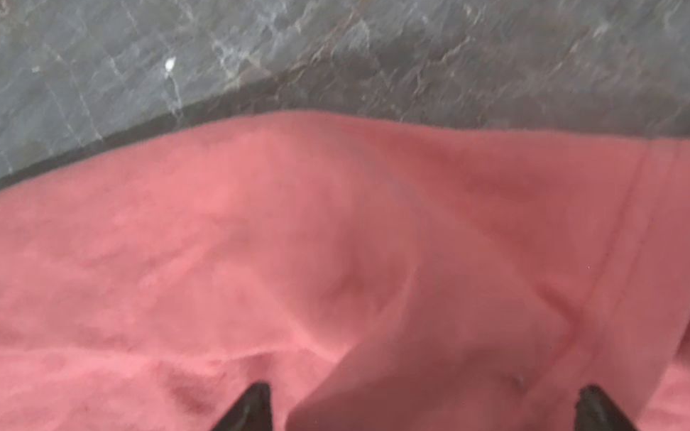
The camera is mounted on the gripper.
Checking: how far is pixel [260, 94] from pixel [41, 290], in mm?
96 mm.

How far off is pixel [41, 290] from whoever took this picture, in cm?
18.8 cm.

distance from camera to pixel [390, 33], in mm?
149 mm.

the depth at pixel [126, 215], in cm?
17.6 cm.

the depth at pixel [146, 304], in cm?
17.5 cm.

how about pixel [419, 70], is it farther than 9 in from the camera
No.

